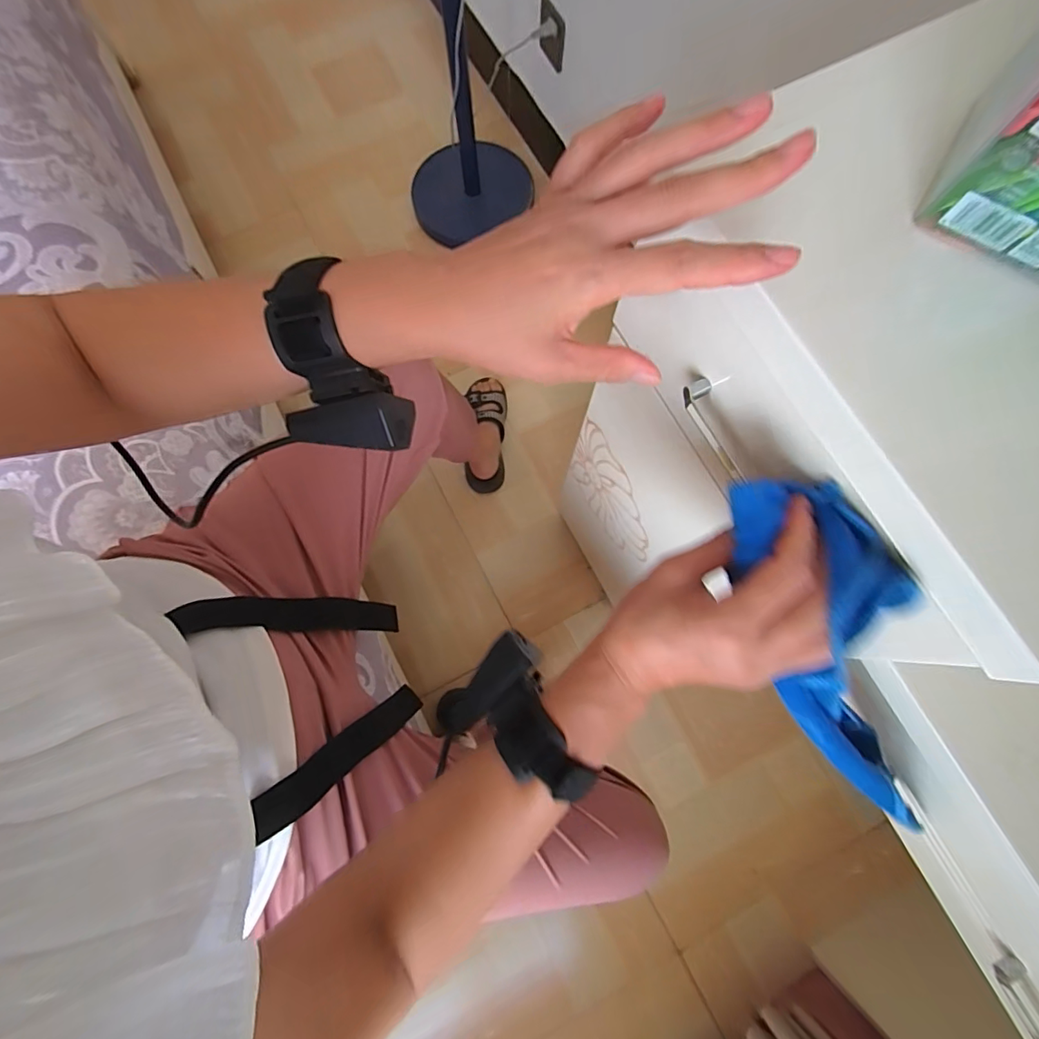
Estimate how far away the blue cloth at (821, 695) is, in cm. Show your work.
Edge pixels: (733, 484), (920, 829)
Actual span ≈ 22.5 cm
Apparent span = sqrt((920 - 733)^2 + (829 - 484)^2) = 392 px
Focal length ≈ 500 px
Distance = focal length * actual span / apparent span = 500 * 22.5 / 392 = 28.7 cm
